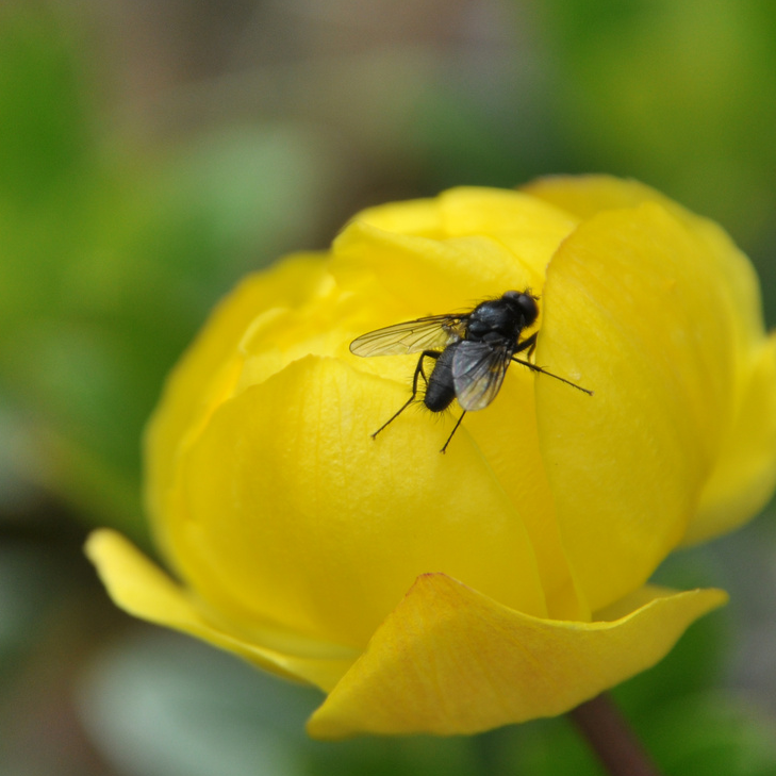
Measured across, the yellow flower comes to 3.2 centimeters.
In the real world, the longest dimension of the curled petal at <492, 662> is about 1.8 centimeters.
